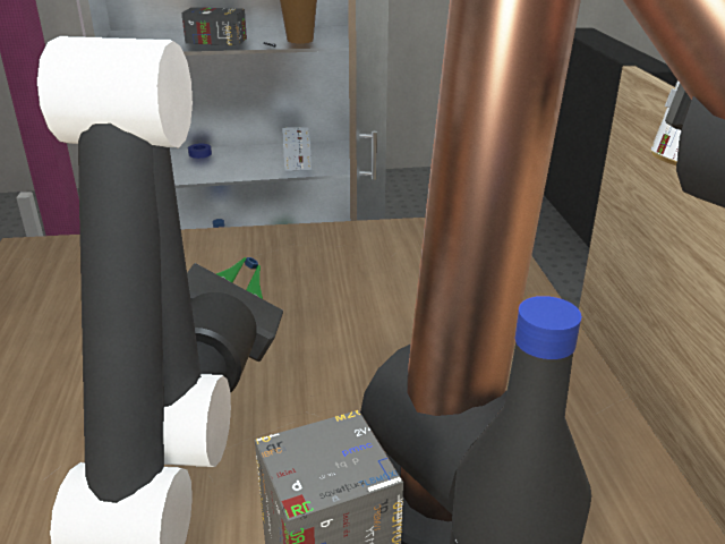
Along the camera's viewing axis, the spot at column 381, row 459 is 41.4 centimetres out.
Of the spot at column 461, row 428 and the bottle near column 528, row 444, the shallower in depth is the bottle near column 528, row 444.
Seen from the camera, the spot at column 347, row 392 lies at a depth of 75.2 centimetres.
